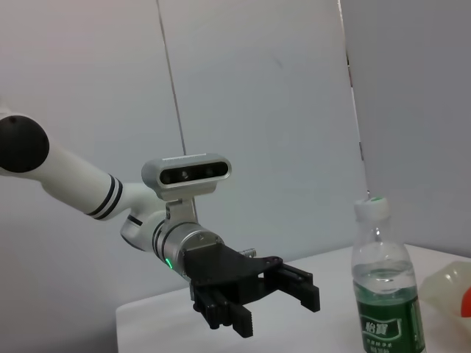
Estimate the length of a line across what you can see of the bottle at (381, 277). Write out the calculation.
Actual size ≈ 5.8 cm
Edge pixels: (353, 282), (414, 273)
Apparent size = √((414 − 353)² + (282 − 273)²) = 62 px
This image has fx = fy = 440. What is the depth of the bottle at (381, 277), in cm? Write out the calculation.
Depth = focal length × actual size ÷ apparent size = 440 × 5.8 ÷ 62 = 41.2 cm
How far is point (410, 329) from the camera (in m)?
0.419
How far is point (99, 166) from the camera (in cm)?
82.9
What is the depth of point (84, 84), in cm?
81.6
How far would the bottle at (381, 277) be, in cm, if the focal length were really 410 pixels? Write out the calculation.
Depth = focal length × actual size ÷ apparent size = 410 × 5.8 ÷ 62 = 38.4 cm
